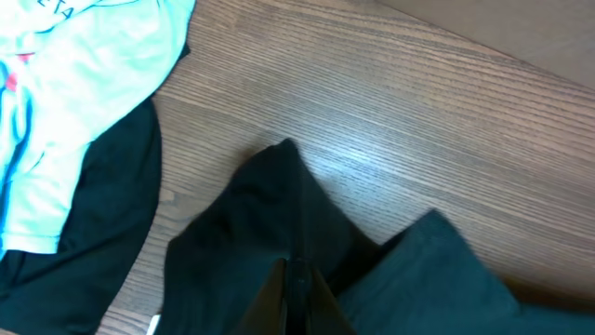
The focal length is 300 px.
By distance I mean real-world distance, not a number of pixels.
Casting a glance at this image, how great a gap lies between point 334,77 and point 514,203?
0.24 meters

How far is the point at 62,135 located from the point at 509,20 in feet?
1.35

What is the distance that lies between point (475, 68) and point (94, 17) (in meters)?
0.38

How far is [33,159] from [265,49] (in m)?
0.23

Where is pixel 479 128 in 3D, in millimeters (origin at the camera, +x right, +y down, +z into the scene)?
(194, -42, 323)

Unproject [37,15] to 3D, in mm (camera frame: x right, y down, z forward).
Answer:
(-227, -133, 261)

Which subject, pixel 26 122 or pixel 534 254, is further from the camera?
pixel 534 254

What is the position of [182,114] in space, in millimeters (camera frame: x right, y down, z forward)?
(-114, -52, 296)

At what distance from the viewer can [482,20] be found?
28.1 centimetres

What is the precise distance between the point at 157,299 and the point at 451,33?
0.41 metres

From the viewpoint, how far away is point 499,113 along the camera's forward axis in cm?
32.5

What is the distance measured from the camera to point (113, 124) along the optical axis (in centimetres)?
27.6

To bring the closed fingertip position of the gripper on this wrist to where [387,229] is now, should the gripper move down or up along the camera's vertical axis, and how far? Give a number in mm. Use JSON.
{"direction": "down", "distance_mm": 30}

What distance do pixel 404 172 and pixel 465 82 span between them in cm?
11.8

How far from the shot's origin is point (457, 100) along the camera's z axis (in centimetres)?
32.1

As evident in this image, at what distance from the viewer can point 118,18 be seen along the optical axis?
275 millimetres

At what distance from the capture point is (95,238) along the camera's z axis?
28.1 cm

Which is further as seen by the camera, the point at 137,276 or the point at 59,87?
the point at 137,276

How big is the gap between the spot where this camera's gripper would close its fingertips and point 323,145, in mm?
222

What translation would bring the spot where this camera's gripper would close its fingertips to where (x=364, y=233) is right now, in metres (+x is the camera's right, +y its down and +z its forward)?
(0.069, 0.033, 0.216)

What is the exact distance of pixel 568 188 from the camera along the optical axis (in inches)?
13.04

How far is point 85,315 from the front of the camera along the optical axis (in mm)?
281

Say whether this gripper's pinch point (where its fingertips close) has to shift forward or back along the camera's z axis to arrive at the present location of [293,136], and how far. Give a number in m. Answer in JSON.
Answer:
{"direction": "forward", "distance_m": 0.211}

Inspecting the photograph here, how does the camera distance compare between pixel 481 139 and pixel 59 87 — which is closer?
pixel 59 87

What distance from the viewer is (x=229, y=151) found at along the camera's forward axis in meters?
0.30
